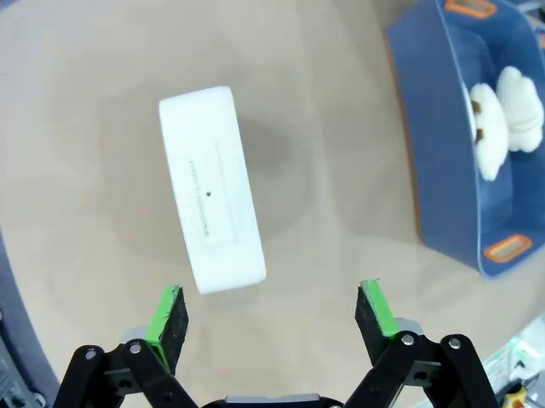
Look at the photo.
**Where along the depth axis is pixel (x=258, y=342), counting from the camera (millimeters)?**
about 285 mm

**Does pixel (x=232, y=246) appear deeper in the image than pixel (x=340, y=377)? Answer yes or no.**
no

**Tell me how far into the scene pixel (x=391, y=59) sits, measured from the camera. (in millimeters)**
about 281 mm

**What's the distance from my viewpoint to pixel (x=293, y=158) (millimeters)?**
about 271 mm

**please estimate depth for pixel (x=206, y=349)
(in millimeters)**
about 274 mm

